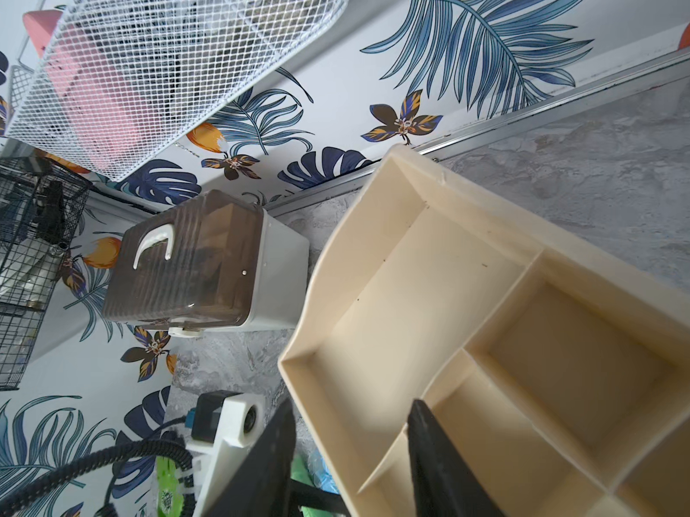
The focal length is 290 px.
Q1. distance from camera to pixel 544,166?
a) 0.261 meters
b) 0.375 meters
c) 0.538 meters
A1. b

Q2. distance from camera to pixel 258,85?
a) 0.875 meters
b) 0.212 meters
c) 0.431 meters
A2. c

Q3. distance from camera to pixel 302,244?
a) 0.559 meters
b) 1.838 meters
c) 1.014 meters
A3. a

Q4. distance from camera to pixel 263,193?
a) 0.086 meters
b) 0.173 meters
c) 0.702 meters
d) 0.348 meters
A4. c

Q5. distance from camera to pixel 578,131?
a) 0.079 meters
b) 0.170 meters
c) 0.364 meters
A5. c

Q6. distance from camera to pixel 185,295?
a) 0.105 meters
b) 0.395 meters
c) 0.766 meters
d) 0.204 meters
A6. b

